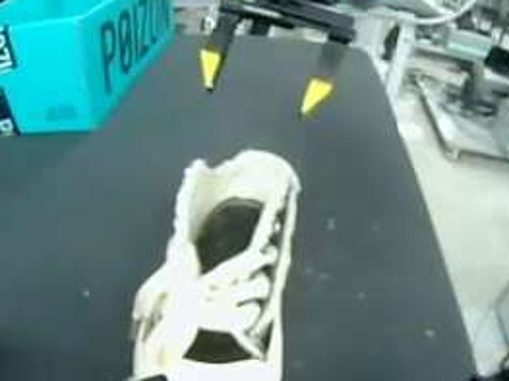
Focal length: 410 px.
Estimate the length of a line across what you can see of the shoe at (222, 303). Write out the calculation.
Physical size ~ 9.4 cm
Opposite edges: (135, 296), (282, 309)
Apparent size = sqrt((282 - 135)**2 + (309 - 296)**2) = 148 px
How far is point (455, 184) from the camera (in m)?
1.834
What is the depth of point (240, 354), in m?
0.239
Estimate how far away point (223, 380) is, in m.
0.218
